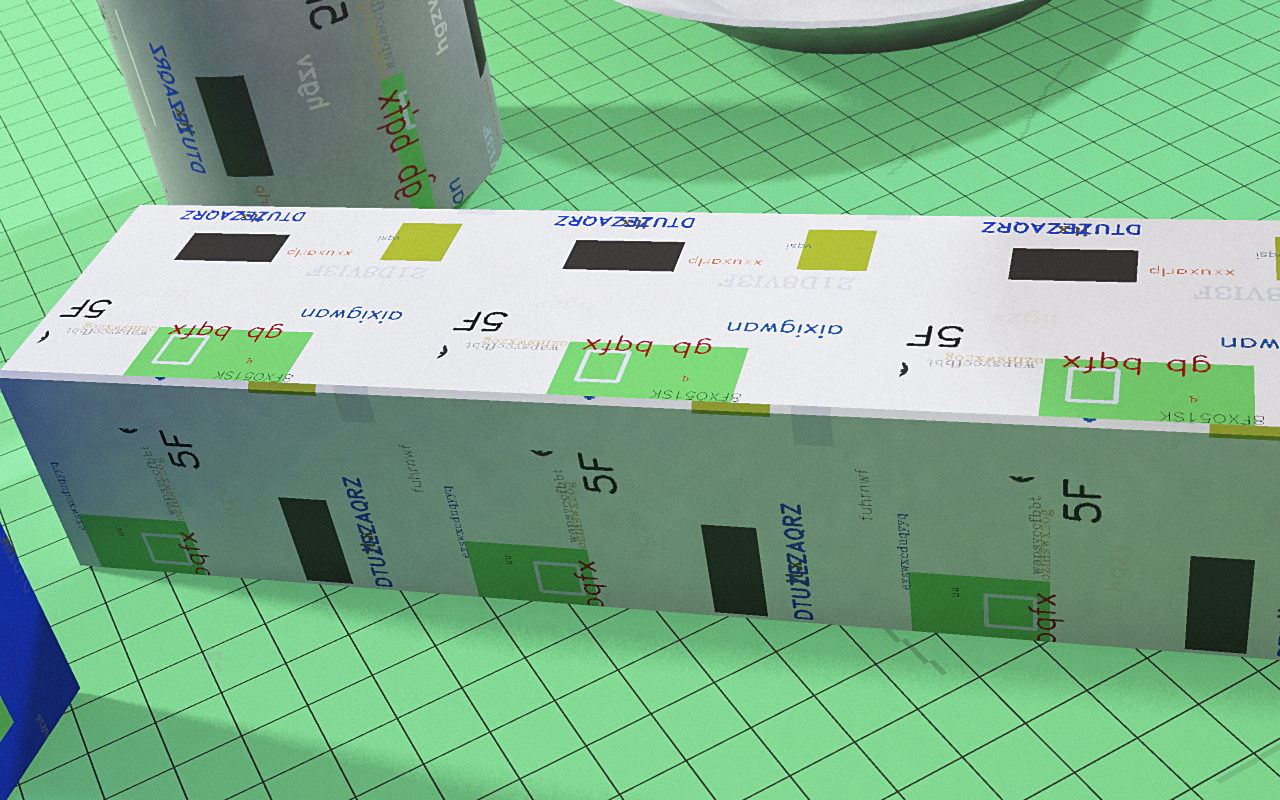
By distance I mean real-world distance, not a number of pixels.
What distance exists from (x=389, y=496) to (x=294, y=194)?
92 mm

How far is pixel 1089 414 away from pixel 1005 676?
4.1cm

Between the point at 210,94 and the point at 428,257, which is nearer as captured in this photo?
the point at 428,257

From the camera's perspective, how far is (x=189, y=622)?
264 millimetres

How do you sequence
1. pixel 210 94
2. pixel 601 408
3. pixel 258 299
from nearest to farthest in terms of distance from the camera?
pixel 601 408 → pixel 258 299 → pixel 210 94

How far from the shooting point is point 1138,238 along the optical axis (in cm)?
24.0

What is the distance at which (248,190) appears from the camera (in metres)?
0.32

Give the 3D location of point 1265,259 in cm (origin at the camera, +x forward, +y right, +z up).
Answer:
(23.3, 8.2, 1.8)

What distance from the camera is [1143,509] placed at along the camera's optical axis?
0.715 feet

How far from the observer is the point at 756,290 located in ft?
0.80

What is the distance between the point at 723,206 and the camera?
0.34m

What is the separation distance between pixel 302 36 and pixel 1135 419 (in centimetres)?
16.2

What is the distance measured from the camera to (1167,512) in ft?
0.71

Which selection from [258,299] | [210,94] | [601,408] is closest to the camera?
[601,408]

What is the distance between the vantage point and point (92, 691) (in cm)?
25.6

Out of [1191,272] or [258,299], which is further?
[258,299]

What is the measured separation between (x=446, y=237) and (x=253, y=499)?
0.157 feet

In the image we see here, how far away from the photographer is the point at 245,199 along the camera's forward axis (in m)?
0.32

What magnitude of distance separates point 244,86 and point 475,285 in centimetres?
8.0

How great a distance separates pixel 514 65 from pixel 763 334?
17.7cm

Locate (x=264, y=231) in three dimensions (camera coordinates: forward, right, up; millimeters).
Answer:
(275, -58, 26)

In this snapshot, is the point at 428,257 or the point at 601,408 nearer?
the point at 601,408

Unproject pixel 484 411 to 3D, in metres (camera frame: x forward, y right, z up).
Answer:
(0.235, -0.021, -0.002)
